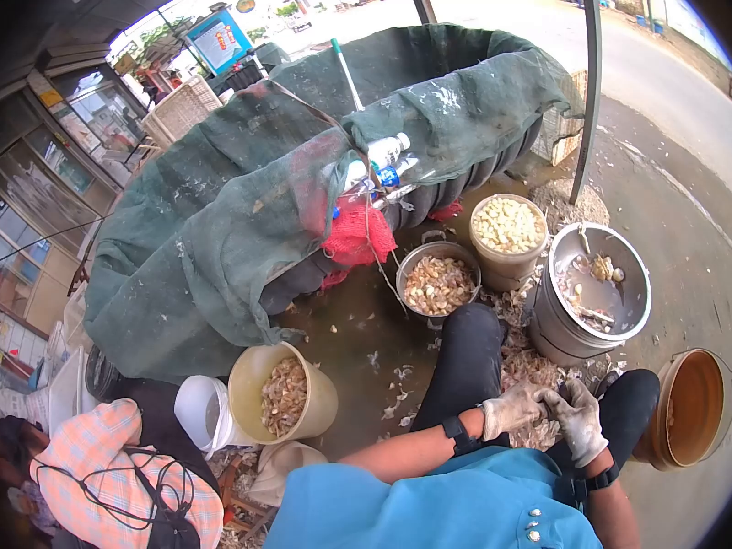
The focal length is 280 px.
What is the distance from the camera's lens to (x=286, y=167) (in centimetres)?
50.2

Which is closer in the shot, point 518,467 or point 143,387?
point 518,467

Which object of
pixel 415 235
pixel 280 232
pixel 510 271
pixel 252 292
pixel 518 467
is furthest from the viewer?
pixel 415 235

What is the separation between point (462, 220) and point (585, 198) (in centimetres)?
65.0

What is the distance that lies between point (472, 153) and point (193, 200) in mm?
1452

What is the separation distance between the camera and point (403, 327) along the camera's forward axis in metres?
1.015

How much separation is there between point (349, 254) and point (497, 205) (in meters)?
0.570

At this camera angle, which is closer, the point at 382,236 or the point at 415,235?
the point at 382,236

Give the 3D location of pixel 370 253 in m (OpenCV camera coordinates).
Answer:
(0.010, -0.046, 0.620)

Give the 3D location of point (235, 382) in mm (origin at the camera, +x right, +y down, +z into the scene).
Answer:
(-430, 356, 806)

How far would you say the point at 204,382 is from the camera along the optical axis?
938 mm

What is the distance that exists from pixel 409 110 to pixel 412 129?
0.170ft

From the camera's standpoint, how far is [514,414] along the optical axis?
317mm

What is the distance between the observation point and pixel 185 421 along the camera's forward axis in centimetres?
74.5

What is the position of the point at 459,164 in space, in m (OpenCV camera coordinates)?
(0.222, -0.260, 0.603)

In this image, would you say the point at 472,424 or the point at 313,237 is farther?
the point at 313,237

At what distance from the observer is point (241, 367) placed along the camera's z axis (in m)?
0.833

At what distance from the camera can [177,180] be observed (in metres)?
1.236

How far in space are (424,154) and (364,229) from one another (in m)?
0.257

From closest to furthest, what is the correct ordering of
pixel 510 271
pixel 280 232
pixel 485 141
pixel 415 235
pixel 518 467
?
pixel 518 467 → pixel 280 232 → pixel 485 141 → pixel 510 271 → pixel 415 235

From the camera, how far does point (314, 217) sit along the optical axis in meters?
0.509

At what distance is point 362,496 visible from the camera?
215 mm

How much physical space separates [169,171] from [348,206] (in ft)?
4.153
